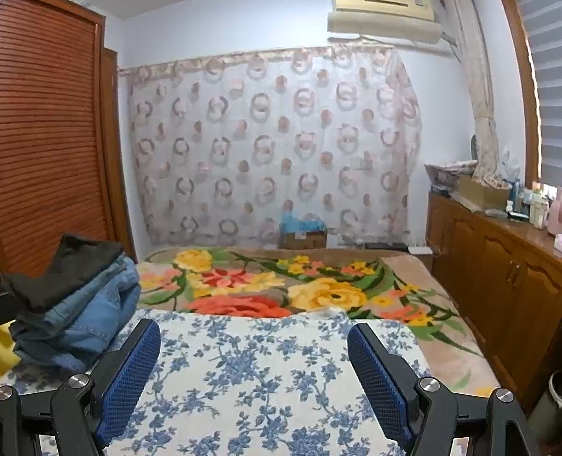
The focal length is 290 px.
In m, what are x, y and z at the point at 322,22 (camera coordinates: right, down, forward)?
(0.362, -1.590, 1.800)

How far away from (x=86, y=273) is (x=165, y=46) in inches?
90.46

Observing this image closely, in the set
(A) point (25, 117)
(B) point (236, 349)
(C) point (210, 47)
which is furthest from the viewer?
(C) point (210, 47)

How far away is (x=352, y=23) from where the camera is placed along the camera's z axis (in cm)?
164.3

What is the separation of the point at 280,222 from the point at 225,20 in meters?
1.72

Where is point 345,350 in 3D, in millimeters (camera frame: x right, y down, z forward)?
(105, 190, 418)

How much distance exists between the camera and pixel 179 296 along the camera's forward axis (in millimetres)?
1097

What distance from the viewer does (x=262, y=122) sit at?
2049mm

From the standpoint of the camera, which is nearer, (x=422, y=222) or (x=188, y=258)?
(x=188, y=258)

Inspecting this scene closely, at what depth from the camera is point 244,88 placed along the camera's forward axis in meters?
1.98

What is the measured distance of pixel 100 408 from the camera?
5.8 centimetres

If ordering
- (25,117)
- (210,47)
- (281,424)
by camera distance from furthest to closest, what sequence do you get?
(210,47) > (25,117) > (281,424)

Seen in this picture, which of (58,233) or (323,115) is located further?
(323,115)

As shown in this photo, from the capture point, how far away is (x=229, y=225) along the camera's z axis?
2267 millimetres

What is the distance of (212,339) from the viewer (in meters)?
0.45

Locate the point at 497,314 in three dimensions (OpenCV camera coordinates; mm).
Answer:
(1119, 412, 1116)

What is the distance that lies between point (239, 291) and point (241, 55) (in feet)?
5.76

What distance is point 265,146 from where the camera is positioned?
2097 millimetres

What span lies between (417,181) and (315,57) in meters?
1.21

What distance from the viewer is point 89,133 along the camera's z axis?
110.7cm

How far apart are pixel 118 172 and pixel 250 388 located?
220.8cm

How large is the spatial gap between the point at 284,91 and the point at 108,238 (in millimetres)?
1558

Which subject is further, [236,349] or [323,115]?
[323,115]
